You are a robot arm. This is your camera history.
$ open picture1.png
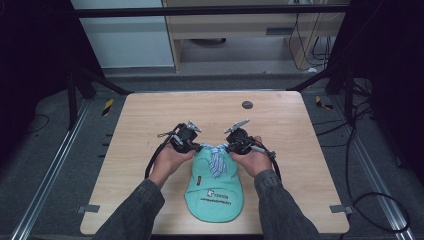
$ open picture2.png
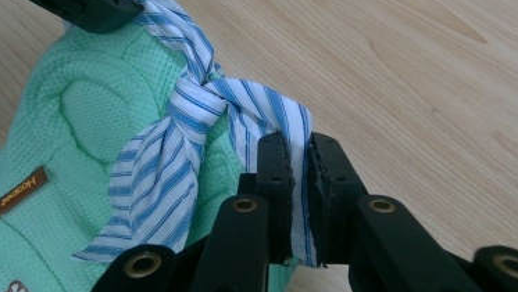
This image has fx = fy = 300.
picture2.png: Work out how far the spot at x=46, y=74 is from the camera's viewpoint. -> 11.4 cm.
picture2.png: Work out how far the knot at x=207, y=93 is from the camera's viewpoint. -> 9.4 cm.
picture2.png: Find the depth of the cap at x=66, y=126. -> 12.7 cm.
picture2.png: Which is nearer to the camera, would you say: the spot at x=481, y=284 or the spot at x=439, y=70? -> The spot at x=481, y=284.
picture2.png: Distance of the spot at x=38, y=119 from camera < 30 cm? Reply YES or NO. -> YES.
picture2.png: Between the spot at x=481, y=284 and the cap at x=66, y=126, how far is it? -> 14.5 cm.
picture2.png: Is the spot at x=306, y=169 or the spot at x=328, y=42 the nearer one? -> The spot at x=306, y=169.
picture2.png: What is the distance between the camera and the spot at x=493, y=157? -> 16.1 cm.
